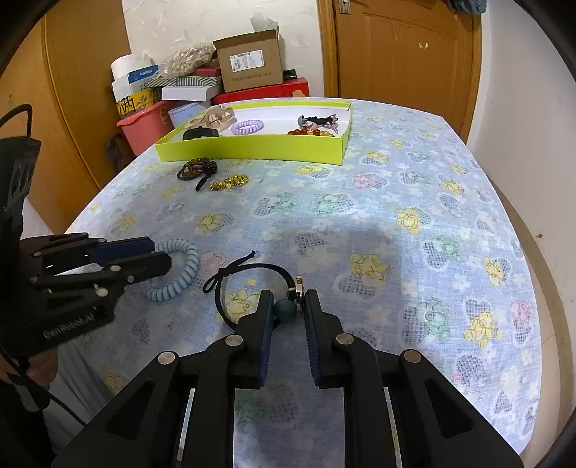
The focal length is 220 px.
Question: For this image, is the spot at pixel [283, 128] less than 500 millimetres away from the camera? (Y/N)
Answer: Y

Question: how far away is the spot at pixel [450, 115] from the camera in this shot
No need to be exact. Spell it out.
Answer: eight hundred thirty-three millimetres

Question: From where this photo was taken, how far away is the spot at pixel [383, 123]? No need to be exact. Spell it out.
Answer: three hundred three millimetres

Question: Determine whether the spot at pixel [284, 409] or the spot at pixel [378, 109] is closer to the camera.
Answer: the spot at pixel [284, 409]

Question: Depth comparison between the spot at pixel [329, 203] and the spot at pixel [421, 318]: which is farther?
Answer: the spot at pixel [329, 203]

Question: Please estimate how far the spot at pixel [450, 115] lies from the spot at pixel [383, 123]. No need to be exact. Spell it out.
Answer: one thousand sixty-one millimetres

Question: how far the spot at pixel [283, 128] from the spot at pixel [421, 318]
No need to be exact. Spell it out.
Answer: three hundred three millimetres

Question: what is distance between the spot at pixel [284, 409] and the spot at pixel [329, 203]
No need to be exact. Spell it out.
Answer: one hundred fifty-four millimetres

